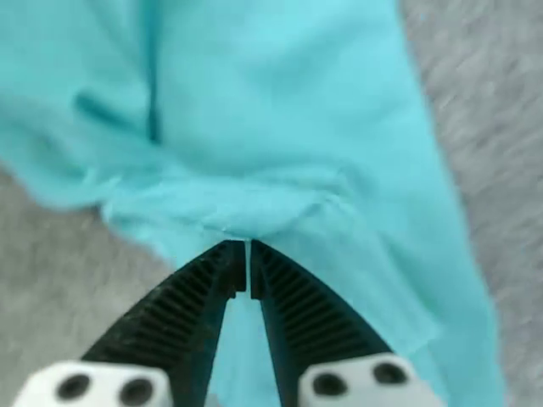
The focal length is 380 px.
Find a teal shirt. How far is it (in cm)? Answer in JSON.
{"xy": [280, 127], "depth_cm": 13.3}
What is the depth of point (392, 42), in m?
0.126
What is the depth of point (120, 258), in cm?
16.1
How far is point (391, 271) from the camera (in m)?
0.156
